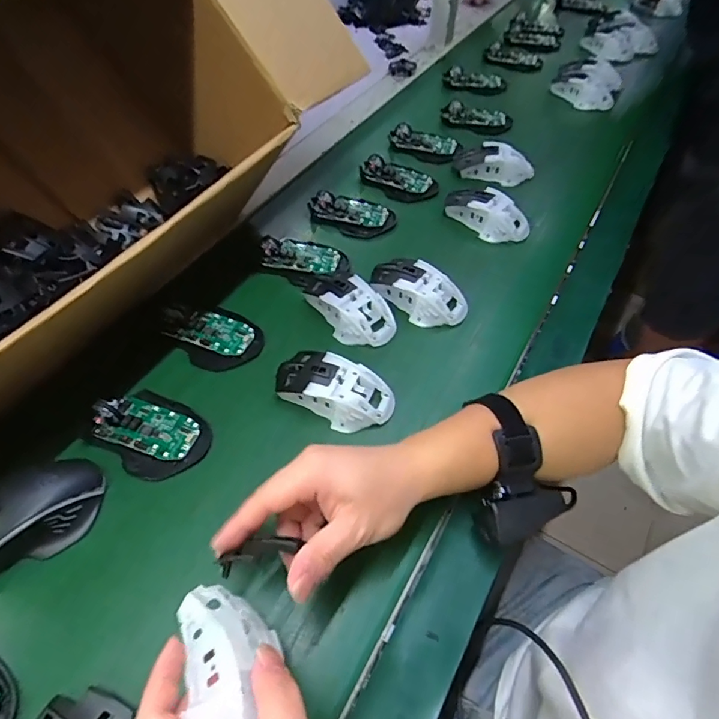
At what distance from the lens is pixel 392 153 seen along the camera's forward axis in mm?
719

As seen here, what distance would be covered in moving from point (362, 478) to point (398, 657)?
135 mm

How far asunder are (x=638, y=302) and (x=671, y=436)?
1278 millimetres

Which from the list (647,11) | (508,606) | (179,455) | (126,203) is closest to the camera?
(179,455)

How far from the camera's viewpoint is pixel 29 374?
0.470m

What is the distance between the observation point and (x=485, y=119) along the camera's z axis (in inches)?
29.95

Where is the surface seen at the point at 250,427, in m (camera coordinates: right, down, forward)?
(-0.101, 0.063, 0.437)

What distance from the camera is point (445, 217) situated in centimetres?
62.0

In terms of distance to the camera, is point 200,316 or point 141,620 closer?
point 141,620

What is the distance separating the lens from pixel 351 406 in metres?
0.425

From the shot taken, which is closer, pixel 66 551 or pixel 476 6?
pixel 66 551

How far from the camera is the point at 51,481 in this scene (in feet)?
1.224

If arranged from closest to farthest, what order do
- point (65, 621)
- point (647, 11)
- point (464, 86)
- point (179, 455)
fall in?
point (65, 621), point (179, 455), point (464, 86), point (647, 11)

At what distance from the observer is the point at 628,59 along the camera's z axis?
2.871 ft

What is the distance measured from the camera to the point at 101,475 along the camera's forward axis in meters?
0.408

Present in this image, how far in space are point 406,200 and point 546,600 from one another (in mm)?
508

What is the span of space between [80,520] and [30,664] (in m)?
0.098

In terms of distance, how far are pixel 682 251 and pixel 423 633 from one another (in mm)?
1251

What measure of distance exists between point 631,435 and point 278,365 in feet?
1.039

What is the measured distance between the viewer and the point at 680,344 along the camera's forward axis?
1035 mm

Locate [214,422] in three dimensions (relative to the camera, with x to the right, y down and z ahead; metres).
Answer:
(-0.136, 0.059, 0.441)

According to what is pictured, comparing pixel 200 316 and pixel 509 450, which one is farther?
pixel 200 316

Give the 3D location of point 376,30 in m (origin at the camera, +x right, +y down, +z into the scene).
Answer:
(0.035, -0.704, 1.005)
